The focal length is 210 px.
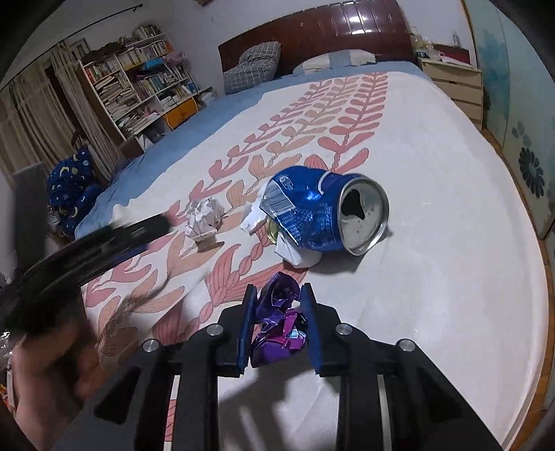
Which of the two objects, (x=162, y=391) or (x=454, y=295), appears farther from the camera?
(x=454, y=295)

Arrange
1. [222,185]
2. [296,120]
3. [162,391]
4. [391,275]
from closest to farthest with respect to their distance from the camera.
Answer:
[162,391] → [391,275] → [222,185] → [296,120]

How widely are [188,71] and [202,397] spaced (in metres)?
3.12

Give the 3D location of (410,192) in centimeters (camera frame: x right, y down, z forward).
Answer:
(13.3, -4.6, 18.2)

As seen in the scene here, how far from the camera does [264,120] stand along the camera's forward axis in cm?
60.5

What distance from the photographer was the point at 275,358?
0.300 ft

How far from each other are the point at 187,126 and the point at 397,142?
53.51 inches

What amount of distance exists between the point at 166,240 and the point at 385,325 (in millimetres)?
311

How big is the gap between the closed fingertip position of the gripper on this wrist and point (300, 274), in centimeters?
3.5

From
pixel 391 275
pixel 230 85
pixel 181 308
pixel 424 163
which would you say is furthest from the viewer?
pixel 230 85

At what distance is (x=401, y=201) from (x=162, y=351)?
0.701 feet

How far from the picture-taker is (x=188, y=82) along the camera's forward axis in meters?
2.00

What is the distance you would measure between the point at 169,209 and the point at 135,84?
2.33m

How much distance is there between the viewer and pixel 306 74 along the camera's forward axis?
1188mm

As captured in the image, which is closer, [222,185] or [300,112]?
[222,185]

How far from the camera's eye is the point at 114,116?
4.539ft

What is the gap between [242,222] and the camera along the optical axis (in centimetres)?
25.6

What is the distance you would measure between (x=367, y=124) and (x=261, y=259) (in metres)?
0.35

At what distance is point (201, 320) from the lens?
0.480 ft

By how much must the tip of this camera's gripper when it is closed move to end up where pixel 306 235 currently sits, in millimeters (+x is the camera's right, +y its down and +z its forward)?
(18, -38, 14)

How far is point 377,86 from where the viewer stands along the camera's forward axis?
525 mm

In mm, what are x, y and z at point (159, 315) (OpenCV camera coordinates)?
(-111, 72, 167)

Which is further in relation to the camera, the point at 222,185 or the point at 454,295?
the point at 222,185

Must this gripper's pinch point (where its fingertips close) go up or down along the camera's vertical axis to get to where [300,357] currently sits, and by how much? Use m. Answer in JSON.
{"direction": "down", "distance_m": 0.032}

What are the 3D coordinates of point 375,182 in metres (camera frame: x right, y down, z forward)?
(0.066, -0.038, 0.130)

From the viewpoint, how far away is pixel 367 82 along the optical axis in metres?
0.58

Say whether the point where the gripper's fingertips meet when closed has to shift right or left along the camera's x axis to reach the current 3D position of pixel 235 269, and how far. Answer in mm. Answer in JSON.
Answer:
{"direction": "left", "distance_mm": 38}
